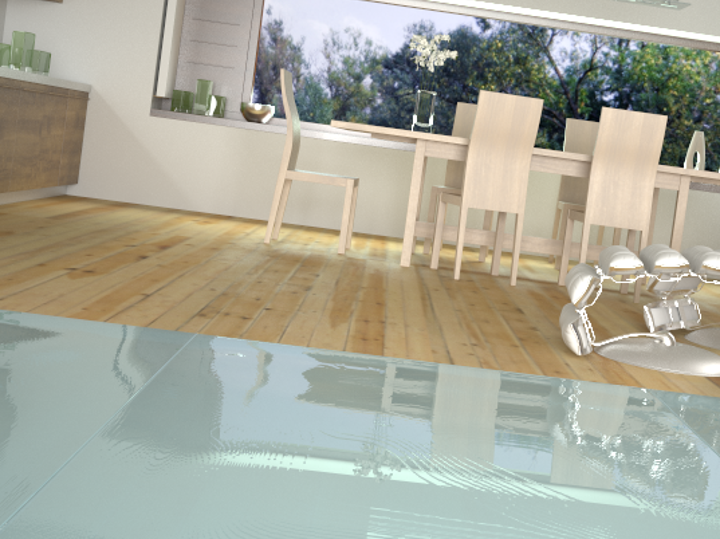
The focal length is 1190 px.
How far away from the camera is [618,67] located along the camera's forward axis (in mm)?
8963

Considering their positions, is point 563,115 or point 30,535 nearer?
point 30,535

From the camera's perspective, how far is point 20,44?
7.58m

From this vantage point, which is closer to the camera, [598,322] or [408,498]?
[408,498]

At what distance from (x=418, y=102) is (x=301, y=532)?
518cm

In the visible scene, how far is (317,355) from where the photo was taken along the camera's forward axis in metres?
3.64

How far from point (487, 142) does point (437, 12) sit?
2949 mm

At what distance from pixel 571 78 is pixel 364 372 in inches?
236

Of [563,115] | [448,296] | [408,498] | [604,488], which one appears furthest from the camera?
[563,115]

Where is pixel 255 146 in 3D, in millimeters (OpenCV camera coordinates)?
(-750, -889, 8664)

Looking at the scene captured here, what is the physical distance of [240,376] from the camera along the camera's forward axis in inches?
127

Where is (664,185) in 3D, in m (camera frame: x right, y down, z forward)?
(1.70, -0.47, 6.53)

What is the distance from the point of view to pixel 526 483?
2.49 meters

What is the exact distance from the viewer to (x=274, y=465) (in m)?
2.41

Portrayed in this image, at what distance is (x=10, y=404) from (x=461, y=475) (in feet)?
3.23

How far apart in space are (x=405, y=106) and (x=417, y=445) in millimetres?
6547

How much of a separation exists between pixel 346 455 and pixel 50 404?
670 mm

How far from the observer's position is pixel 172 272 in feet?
16.9

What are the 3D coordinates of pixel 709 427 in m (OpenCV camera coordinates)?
(0.98, 0.44, 3.28)

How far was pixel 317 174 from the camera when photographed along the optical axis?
6.93 m

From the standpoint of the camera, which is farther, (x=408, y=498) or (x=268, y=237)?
(x=268, y=237)

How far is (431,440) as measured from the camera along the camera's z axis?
276cm

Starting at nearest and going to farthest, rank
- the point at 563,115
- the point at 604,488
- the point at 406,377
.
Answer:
the point at 604,488 → the point at 406,377 → the point at 563,115
